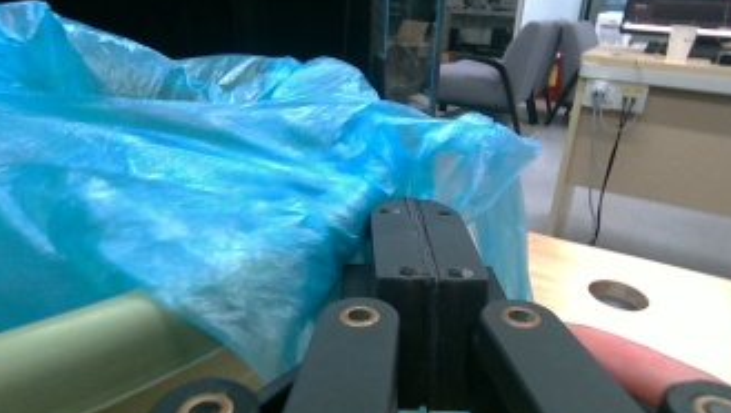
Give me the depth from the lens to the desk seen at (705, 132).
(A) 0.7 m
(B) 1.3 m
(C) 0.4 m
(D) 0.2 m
(B)

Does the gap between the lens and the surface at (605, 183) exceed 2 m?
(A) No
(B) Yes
(A)

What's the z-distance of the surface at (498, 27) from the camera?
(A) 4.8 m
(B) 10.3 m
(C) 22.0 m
(A)

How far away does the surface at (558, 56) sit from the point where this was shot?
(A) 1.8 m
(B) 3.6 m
(B)

